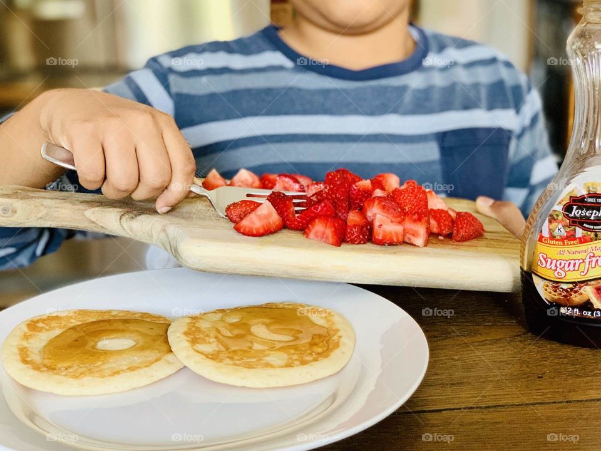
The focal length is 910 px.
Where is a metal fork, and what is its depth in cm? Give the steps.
Position in the image: (198, 189)
Opposite edges: (41, 151), (303, 208)
Apparent size = √((303 − 41)² + (208 − 151)²) = 268 px
Real size ≈ 18.3 cm
Depth = focal length × real size ÷ apparent size = 910 × 18.3 ÷ 268 = 62.1 cm
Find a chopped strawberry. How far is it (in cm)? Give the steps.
Position in the image: (260, 222)
Opposite edges: (236, 230), (278, 215)
Apparent size = √((278 − 236)² + (230 − 215)²) = 45 px
Real size ≈ 2.8 cm
Depth = focal length × real size ÷ apparent size = 910 × 2.8 ÷ 45 = 56.6 cm
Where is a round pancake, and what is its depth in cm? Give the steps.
Position in the image: (263, 344)
Opposite edges: (171, 344), (353, 344)
Apparent size = 353 − 171 = 182 px
Real size ≈ 10.1 cm
Depth = focal length × real size ÷ apparent size = 910 × 10.1 ÷ 182 = 50.5 cm
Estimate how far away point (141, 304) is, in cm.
55.9
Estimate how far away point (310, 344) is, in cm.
50.5
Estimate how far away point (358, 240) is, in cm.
57.1
